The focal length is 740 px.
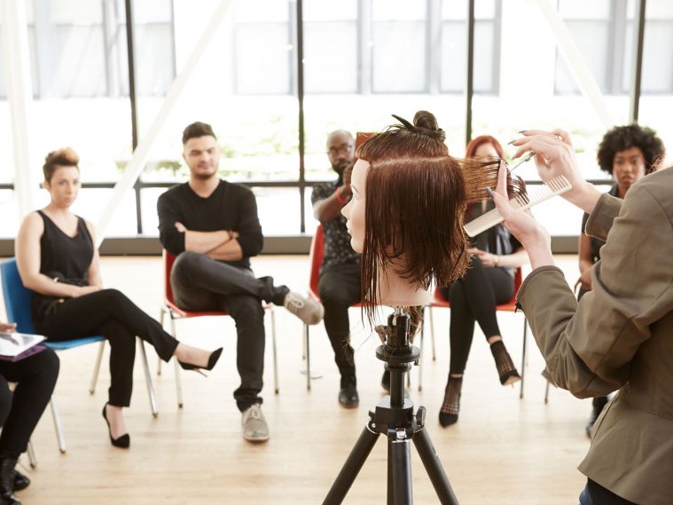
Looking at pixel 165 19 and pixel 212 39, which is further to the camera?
pixel 165 19

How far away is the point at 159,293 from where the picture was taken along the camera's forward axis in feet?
18.3

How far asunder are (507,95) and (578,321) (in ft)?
20.1

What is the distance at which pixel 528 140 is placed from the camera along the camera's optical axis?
4.69ft

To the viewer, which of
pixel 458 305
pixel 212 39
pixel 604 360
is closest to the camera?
pixel 604 360

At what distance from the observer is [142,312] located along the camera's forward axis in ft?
10.6

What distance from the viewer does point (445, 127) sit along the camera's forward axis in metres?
6.85

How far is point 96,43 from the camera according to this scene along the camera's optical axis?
22.1 ft

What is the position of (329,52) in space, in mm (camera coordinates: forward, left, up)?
(6793, 66, 1840)

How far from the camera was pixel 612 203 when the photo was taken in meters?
1.34

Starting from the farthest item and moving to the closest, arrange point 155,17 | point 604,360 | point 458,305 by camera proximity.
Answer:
point 155,17 > point 458,305 > point 604,360

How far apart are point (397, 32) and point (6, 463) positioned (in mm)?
5296

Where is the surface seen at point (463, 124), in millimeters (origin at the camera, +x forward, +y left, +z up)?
(6879, -1181, 1190)

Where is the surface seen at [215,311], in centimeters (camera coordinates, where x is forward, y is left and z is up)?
(351, 58, -28)

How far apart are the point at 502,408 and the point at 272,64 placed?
14.3ft

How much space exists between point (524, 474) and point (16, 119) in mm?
4271

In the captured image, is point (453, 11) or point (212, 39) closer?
point (212, 39)

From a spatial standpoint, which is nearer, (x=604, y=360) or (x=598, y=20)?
(x=604, y=360)

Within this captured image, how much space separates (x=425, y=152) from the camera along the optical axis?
5.03ft

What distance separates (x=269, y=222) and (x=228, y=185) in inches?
129

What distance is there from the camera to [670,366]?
40.8 inches

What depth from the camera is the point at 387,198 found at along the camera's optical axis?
4.95ft

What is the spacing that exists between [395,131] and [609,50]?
594cm
